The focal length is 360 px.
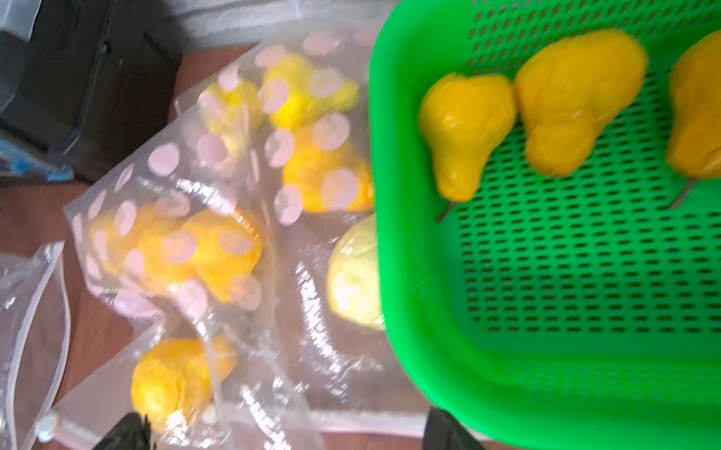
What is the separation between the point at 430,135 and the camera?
278 mm

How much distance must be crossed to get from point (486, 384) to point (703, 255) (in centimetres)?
16.8

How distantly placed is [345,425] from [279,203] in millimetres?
160

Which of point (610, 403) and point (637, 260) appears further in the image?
point (637, 260)

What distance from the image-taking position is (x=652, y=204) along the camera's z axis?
0.283m

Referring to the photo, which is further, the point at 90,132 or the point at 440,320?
the point at 90,132

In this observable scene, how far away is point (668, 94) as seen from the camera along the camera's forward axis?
0.300m

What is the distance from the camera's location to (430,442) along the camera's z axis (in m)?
0.095

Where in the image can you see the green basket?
[429, 359]

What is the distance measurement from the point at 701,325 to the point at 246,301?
0.935 ft

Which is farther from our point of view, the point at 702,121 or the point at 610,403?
the point at 702,121

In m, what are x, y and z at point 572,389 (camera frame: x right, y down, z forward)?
(0.109, 0.082, 0.216)

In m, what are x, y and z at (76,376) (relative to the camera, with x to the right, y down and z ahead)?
(-0.316, 0.158, 0.340)

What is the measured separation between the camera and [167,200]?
0.255 m

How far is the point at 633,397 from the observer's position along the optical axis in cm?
20.7

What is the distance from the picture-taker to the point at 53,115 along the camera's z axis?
0.850 ft

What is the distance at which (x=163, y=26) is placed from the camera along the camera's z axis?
38.6cm

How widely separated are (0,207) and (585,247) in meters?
0.700
